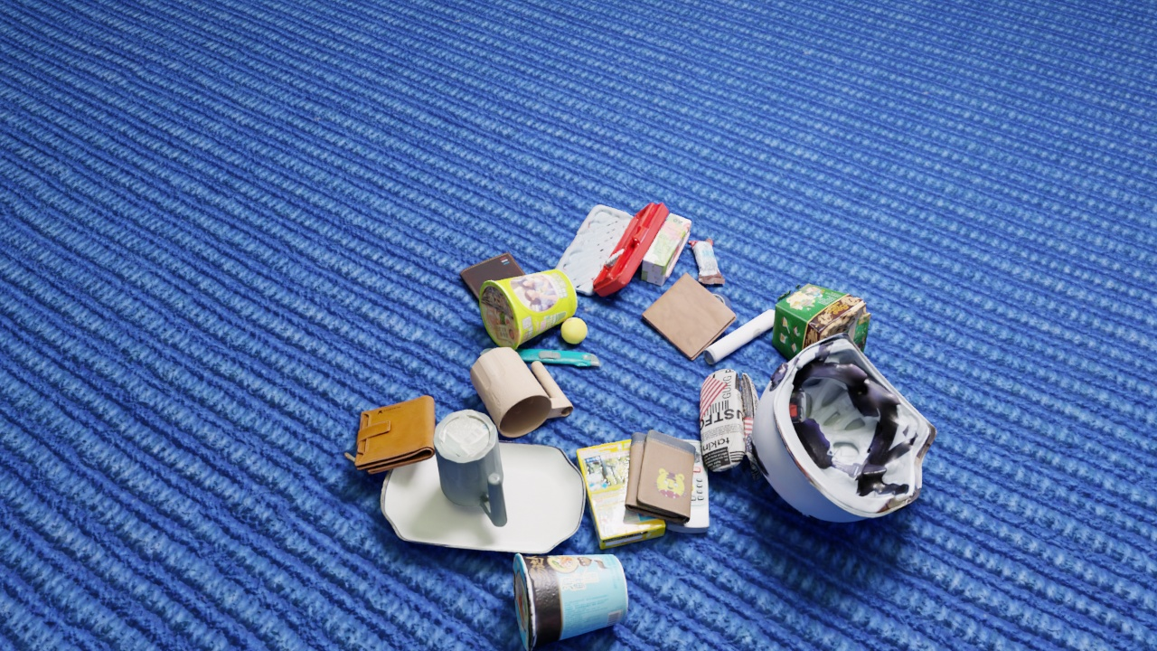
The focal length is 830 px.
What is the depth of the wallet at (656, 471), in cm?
108.6
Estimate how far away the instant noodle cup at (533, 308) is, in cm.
127.1
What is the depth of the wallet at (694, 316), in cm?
129.4
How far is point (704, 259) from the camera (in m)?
1.377
